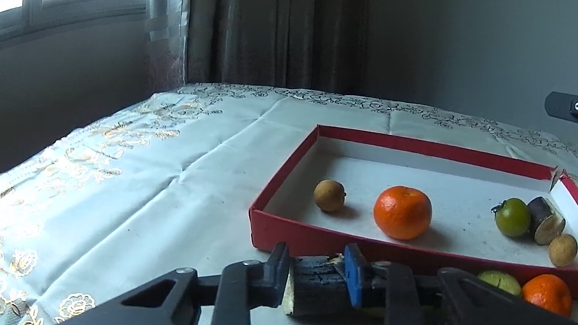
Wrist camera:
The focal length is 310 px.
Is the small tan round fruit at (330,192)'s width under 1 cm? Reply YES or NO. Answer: NO
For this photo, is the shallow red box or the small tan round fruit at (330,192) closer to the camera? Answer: small tan round fruit
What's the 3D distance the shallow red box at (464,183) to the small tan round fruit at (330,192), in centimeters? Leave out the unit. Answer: 17
